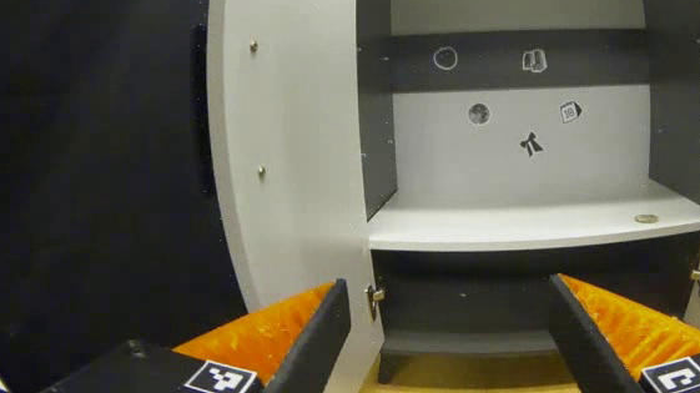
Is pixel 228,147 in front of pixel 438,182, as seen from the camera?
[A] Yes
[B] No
[A]

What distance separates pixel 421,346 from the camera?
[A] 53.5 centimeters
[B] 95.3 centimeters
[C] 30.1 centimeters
[A]

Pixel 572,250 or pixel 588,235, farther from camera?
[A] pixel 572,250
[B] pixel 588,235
[A]

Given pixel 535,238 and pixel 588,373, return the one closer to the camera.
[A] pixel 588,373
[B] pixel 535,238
[A]

